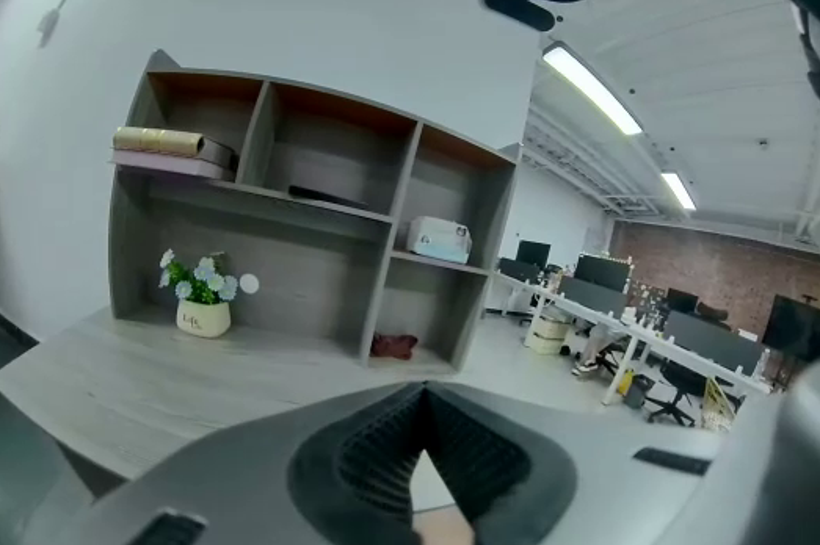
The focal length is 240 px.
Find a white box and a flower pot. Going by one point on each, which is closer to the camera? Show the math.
White box: pixel (439, 243), depth ≈ 51.7 cm
Flower pot: pixel (203, 315), depth ≈ 39.1 cm
Comparison: 39.1 < 51.7
Answer: flower pot
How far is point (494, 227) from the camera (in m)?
0.552
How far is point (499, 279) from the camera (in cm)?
362.2
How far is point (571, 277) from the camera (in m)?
2.305
